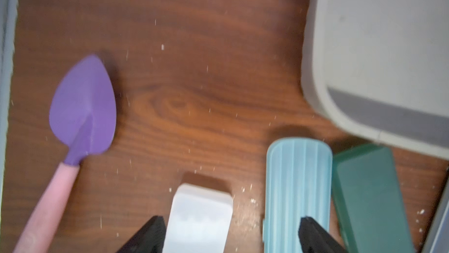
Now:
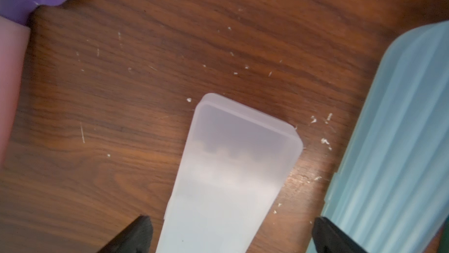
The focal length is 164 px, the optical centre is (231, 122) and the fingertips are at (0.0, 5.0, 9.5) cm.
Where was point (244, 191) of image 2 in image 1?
[205, 242]
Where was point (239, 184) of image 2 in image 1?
[202, 239]
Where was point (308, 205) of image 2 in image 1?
[255, 246]
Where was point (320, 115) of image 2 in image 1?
[246, 186]
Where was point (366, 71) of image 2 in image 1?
[261, 160]
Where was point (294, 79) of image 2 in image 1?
[227, 170]
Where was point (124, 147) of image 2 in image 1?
[128, 227]
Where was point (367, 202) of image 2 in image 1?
[283, 243]
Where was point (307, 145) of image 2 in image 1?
[243, 204]
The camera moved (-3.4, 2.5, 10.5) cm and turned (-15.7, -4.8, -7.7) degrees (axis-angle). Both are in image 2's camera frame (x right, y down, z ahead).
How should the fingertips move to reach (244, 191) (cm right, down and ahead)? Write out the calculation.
Same point in image 1: (205, 242)
Lens distortion: small
Without the rotation = (205, 242) rotated by (15.7, 4.8, 7.7) degrees = (211, 180)
Parallax in x = 211 - 244 = -33 px
Pixels from centre = 211 - 231 = -20 px
Depth = (focal length × move right - pixels from centre × move ahead) / parallax = (164 × (-3.4) - (-20) × 10.5) / (-33) = (-557.6 - (-210)) / (-33) = -347.6 / (-33) = 10.5 cm
Right of the camera ≈ 0.8 cm
Down from the camera ≈ 4.1 cm
From the fingertips = (right, down, depth) - fingertips = (0.8, 4.1, 10.5) - (0.0, 5.0, 9.5) = (0.8, -0.9, 1.0) cm
Is that point where the fingertips would close? maybe
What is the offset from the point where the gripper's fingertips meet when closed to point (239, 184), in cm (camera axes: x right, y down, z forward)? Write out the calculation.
Same point in image 1: (202, 239)
Lens distortion: small
Without the rotation = (202, 239) rotated by (15.7, 4.8, 7.7) degrees = (208, 177)
Parallax in x = 208 - 239 = -31 px
Pixels from centre = 208 - 231 = -23 px
Depth = (focal length × move right - pixels from centre × move ahead) / parallax = (164 × (-3.4) - (-23) × 10.5) / (-31) = (-557.6 - (-241.5)) / (-31) = -316.1 / (-31) = 10.2 cm
Right of the camera ≈ 0.5 cm
Down from the camera ≈ 3.6 cm
From the fingertips = (right, down, depth) - fingertips = (0.5, 3.6, 10.2) - (0.0, 5.0, 9.5) = (0.5, -1.4, 0.7) cm
Is that point where the fingertips would close? maybe
